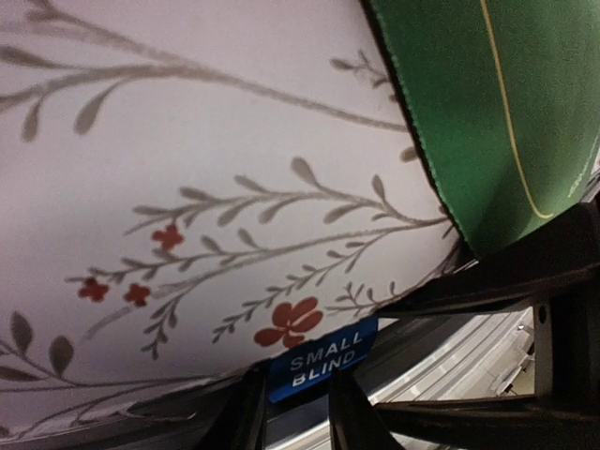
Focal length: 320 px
The camera depth at the surface at (496,115) is 0.073m.
The camera sees the surface at (189,429) at a depth of 0.087m.
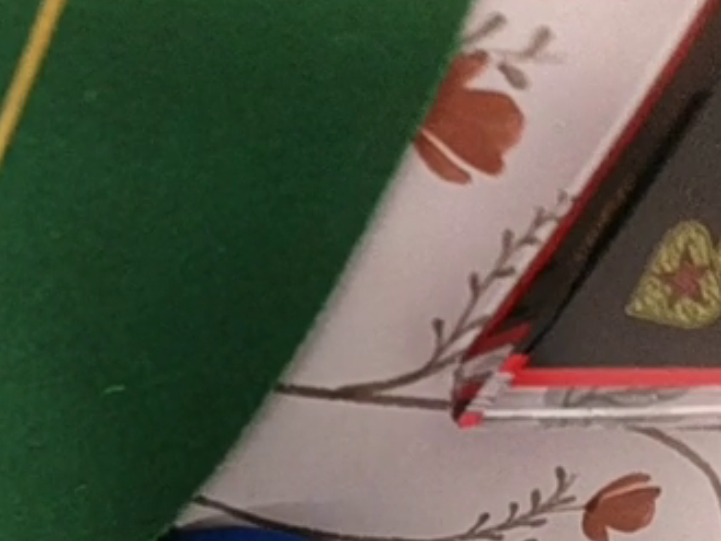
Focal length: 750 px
The camera depth at the surface at (375,226) is 0.076m.
The camera sees the surface at (132,29) at a depth of 0.064m.
